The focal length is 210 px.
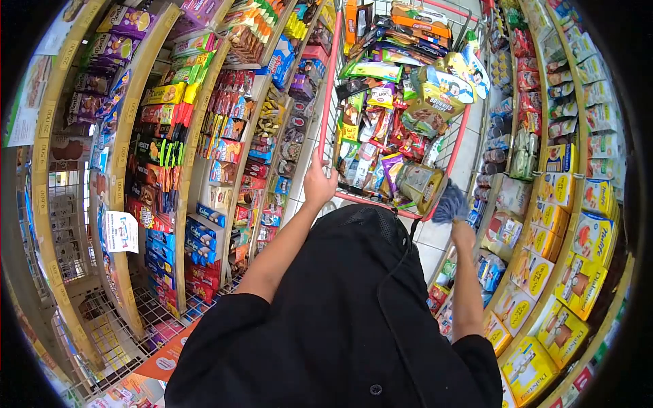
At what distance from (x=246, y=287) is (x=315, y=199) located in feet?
0.861

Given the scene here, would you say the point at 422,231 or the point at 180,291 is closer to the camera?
the point at 180,291

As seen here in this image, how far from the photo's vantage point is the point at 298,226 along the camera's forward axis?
0.433 m

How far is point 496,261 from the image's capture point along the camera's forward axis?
620 millimetres

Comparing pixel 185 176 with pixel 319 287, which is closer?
pixel 319 287

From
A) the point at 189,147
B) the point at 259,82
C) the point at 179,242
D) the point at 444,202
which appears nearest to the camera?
the point at 189,147

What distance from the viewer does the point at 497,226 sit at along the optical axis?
0.697m

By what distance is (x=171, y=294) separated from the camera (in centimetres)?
53.3

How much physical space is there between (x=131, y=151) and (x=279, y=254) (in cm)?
56.0

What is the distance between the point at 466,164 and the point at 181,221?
1439 millimetres

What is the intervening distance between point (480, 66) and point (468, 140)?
0.982m

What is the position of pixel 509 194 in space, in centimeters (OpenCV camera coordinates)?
(83.1, -4.1, 63.4)

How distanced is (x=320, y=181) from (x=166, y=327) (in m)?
0.709

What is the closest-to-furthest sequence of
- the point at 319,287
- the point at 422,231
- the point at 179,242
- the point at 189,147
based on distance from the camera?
the point at 319,287
the point at 189,147
the point at 179,242
the point at 422,231

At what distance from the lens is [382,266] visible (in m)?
0.324

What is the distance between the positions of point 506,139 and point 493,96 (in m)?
0.379

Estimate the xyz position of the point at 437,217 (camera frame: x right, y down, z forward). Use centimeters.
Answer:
(38.9, 4.2, 61.3)

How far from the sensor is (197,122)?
0.453m

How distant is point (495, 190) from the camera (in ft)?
2.365

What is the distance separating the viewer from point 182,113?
398 mm

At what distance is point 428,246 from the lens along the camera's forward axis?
114.1cm

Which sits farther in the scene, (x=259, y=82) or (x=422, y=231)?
(x=422, y=231)

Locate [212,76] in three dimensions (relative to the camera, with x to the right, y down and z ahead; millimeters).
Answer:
(-283, -339, 429)
